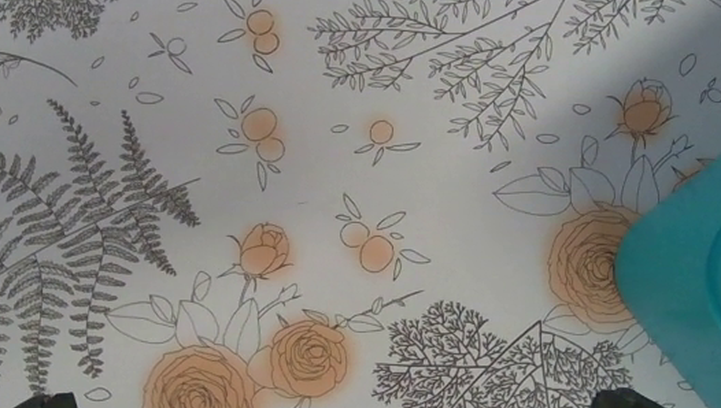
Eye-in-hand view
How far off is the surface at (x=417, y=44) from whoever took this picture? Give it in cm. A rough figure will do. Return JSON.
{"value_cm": 21}

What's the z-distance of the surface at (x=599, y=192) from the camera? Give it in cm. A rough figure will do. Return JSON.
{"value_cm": 21}

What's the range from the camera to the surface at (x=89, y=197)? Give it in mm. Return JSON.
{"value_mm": 204}

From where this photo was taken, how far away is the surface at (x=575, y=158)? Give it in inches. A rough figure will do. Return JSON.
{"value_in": 8}

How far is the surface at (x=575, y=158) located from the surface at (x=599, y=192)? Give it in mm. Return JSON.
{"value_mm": 14}

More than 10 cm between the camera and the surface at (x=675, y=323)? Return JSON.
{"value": true}

